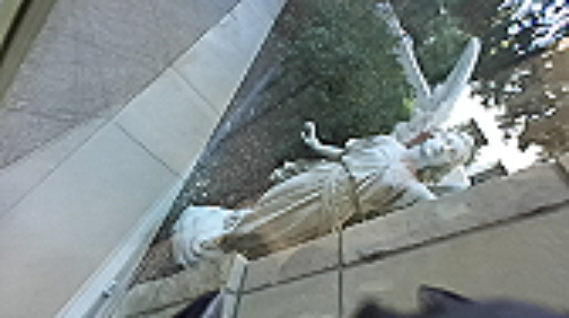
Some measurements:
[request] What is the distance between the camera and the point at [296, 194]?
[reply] Approximately 104.0 cm
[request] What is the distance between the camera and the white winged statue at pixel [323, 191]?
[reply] Approximately 101.2 cm
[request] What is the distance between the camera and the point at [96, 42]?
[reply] Approximately 178.0 cm
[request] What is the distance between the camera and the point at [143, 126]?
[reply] Approximately 180.5 cm
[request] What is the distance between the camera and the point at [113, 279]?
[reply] Approximately 136.0 cm
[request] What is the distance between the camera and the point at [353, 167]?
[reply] Approximately 101.5 cm
